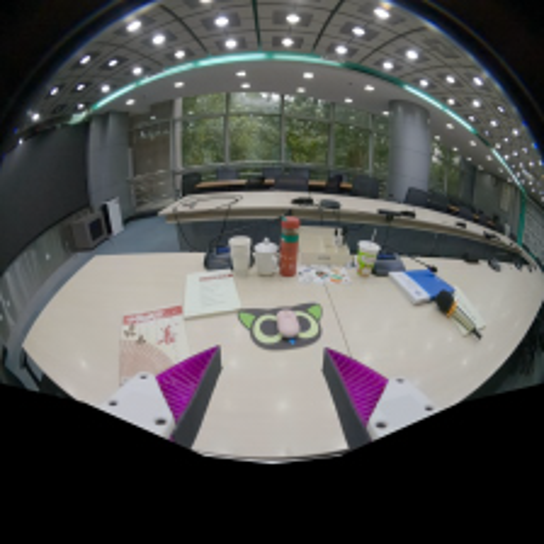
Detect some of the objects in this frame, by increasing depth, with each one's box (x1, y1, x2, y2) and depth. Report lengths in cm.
1. red white paper booklet: [119, 306, 189, 384], 49.5 cm
2. pink computer mouse: [277, 311, 299, 338], 56.8 cm
3. cat-shaped mouse pad: [238, 304, 323, 350], 59.5 cm
4. white notebook: [185, 270, 240, 318], 69.5 cm
5. red thermos bottle: [279, 216, 299, 277], 72.0 cm
6. white lidded mug: [228, 236, 250, 277], 73.6 cm
7. white paper cup: [357, 240, 381, 277], 74.3 cm
8. blue book: [406, 270, 454, 299], 74.7 cm
9. white lidded mug: [253, 238, 279, 274], 76.1 cm
10. sticker sheet: [299, 265, 352, 284], 83.4 cm
11. beige box: [299, 226, 352, 267], 91.3 cm

